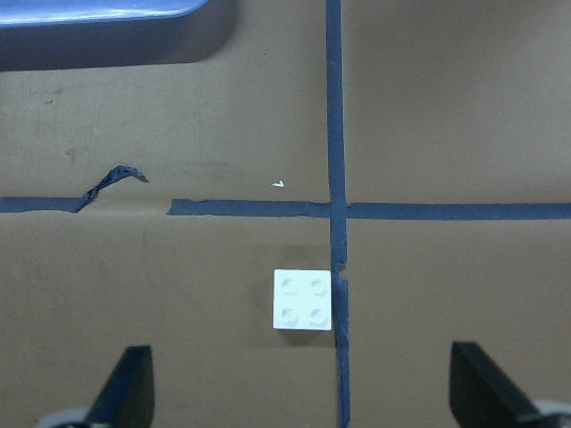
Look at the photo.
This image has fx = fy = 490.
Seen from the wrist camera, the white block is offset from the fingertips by 9 mm right.
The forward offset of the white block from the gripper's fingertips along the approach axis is 106 mm.
